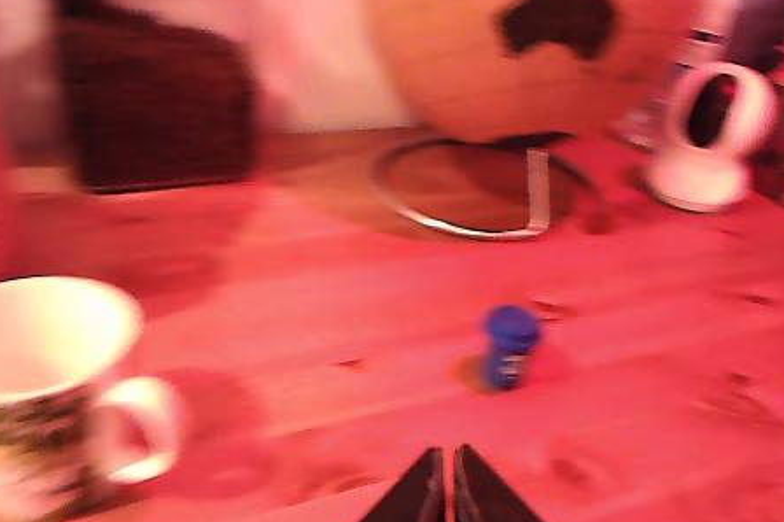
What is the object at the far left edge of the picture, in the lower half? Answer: It is a light-coloured mug with a handle and a dark pattern on its side.
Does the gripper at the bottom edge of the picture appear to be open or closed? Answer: The gripper appears to be almost closed, with only a narrow gap between its tips.
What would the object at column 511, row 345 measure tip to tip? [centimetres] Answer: around 4.8 centimeters
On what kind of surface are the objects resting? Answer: The objects are resting on a wooden surface that appears red or pink under the lighting.
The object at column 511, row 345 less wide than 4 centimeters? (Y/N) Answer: Y
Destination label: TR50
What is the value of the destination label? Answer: The destination label is TR50.
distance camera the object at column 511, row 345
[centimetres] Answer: around 42.9 centimeters
